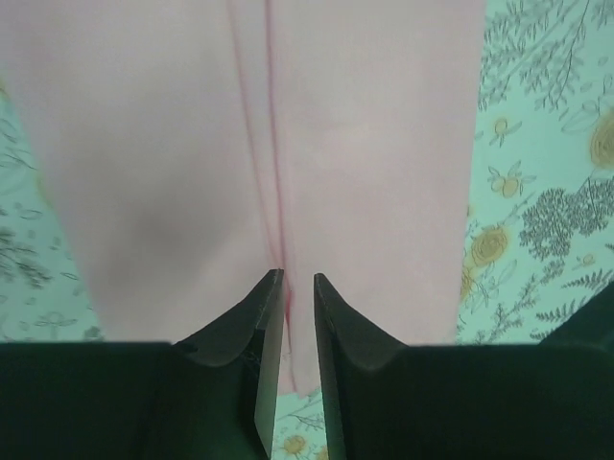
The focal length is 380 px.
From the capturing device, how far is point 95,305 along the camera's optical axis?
0.221m

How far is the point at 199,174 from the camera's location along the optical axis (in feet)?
0.658

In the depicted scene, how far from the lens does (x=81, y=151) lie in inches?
7.38

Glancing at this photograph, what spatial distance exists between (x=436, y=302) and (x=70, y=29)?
26.7cm

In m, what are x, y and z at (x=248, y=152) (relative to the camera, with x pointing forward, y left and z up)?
(0.201, 0.027, 0.043)

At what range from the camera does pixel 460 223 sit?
24.7 cm

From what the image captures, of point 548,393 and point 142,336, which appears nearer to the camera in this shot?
point 548,393

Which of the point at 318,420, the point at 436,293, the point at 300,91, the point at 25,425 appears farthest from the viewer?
the point at 318,420

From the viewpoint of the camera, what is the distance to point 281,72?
0.622ft

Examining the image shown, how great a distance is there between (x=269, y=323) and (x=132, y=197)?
14.1 centimetres

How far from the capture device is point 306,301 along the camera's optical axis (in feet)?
0.816

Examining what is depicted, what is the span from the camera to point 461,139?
223mm

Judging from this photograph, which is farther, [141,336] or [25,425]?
[141,336]

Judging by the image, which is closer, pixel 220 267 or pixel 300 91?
pixel 300 91

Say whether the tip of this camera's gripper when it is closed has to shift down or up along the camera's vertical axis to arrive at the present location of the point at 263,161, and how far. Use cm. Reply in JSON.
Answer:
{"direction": "up", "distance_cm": 5.7}

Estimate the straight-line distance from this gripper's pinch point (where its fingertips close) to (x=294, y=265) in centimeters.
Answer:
8.7

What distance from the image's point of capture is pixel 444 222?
0.245 m

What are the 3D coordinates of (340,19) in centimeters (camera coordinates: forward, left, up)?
(18.5, -2.0, 10.6)

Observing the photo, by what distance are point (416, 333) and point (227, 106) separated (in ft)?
0.672

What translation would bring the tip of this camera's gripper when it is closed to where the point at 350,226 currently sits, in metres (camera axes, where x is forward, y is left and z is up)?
(0.084, -0.033, 0.022)

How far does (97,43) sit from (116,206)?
0.259 feet

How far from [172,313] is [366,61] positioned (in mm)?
185

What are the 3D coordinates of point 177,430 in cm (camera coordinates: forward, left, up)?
(3.6, 1.2, -1.9)

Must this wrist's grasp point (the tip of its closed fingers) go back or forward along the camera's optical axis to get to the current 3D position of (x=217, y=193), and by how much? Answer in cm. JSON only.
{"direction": "forward", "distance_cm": 5.8}

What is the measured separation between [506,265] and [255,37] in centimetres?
22.4

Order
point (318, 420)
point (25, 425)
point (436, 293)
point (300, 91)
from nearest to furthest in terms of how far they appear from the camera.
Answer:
point (25, 425), point (300, 91), point (436, 293), point (318, 420)

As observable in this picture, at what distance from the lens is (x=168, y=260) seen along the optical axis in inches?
8.63
